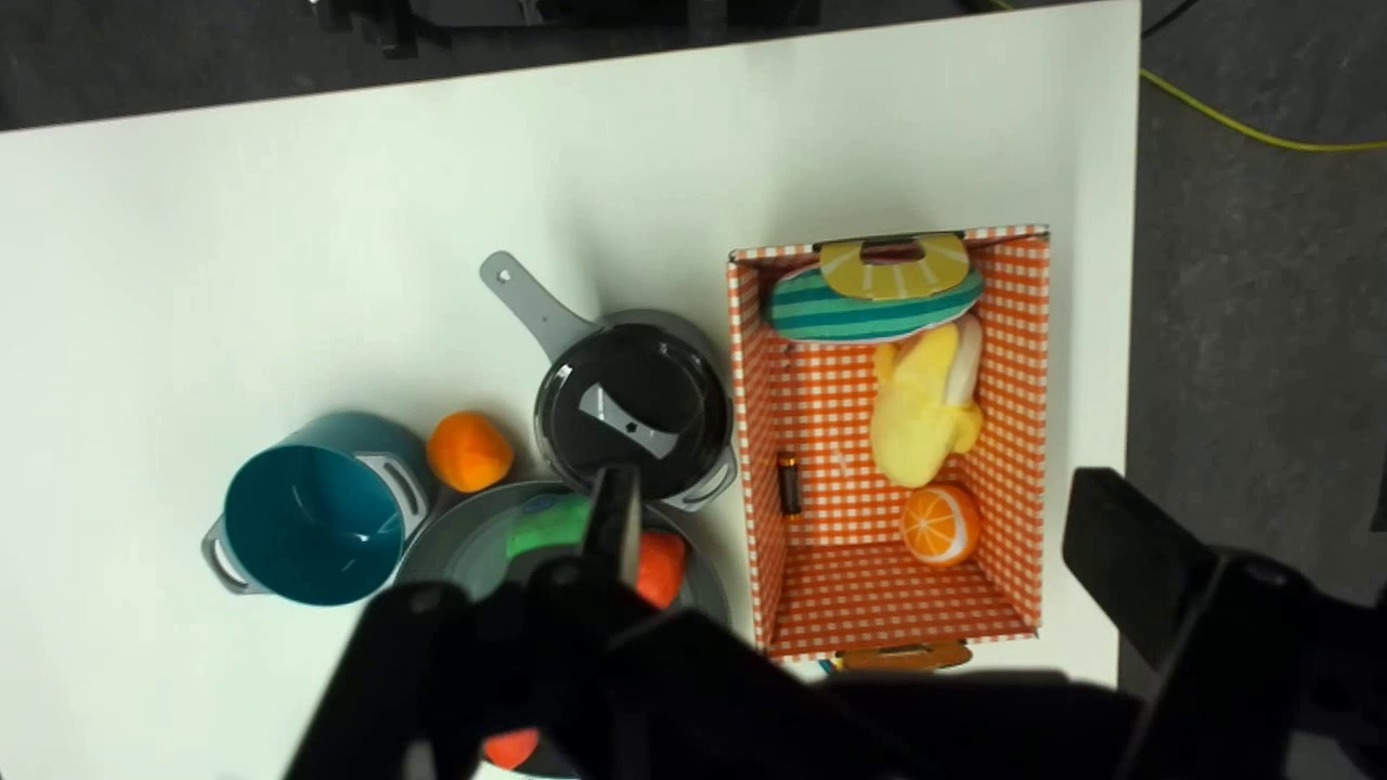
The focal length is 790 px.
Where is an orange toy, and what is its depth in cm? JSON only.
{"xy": [469, 447], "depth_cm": 53.4}
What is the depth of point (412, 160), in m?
0.52
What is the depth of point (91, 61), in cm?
126.0
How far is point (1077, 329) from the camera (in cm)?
55.5
